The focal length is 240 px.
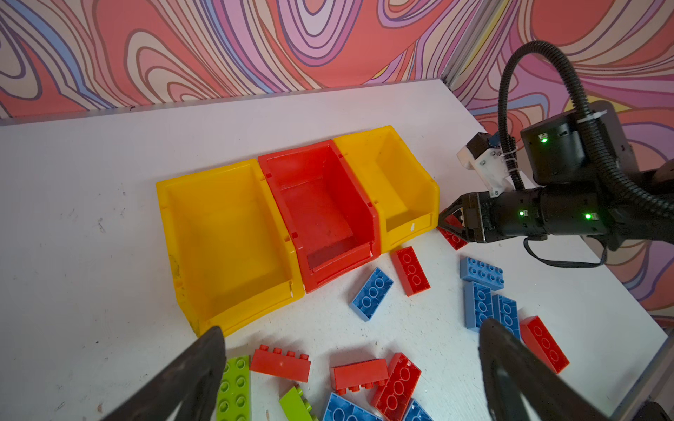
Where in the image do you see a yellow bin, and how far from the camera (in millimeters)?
(204, 174), 300 millimeters

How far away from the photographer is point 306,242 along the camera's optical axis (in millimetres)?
364

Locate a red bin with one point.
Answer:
(350, 189)

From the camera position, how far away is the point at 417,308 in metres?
0.354

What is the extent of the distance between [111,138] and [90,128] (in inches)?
1.54

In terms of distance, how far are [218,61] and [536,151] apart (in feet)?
1.741

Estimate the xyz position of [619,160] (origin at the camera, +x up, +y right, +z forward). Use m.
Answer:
(0.039, 0.256, 0.215)

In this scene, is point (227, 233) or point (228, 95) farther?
point (228, 95)

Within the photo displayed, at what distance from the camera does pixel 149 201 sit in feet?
1.143

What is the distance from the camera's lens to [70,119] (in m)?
0.388

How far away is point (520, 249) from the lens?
45.1 cm

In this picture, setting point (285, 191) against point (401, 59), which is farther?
point (401, 59)

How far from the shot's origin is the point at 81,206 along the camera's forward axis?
326 millimetres

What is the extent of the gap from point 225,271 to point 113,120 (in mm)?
331

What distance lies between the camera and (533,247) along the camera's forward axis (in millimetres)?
460

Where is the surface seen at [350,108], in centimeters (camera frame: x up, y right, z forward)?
(21.5, 2.6, 55.4)

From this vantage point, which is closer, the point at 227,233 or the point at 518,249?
the point at 227,233

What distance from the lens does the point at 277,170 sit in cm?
35.7

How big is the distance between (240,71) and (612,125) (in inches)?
22.16
